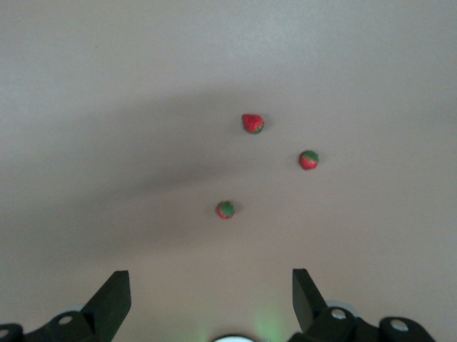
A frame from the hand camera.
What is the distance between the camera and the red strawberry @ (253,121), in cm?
That's 46.6 cm.

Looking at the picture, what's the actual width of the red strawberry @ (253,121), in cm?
It measures about 3.4 cm.

